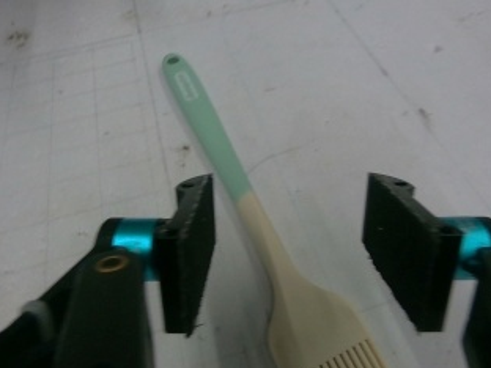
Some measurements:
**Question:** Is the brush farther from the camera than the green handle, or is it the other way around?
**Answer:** It would be the green handle.

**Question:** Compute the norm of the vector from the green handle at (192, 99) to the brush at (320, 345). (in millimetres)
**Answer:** They're about 131 millimeters apart.

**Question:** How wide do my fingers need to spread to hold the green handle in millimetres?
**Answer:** Somewhere near 13 millimeters.

